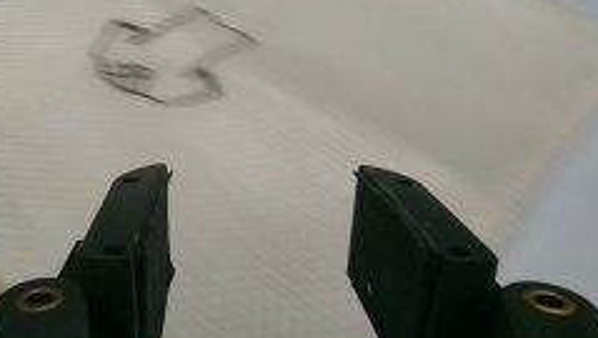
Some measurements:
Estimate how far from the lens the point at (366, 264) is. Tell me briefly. Estimated at 10.4 cm.
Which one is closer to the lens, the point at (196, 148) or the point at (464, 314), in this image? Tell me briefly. That would be the point at (464, 314).
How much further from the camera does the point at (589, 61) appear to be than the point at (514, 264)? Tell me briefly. Depth difference is 9.3 cm.
